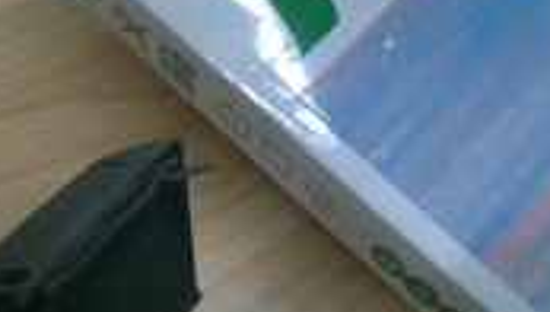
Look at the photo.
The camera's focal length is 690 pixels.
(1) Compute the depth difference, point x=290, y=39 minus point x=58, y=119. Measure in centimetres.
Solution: -2.4 cm
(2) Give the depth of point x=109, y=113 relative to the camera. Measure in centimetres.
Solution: 14.7 cm
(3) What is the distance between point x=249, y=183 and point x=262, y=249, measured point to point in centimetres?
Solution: 1.5 cm
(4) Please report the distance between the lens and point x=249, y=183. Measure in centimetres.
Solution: 14.2 cm
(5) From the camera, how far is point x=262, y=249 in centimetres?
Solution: 13.5 cm
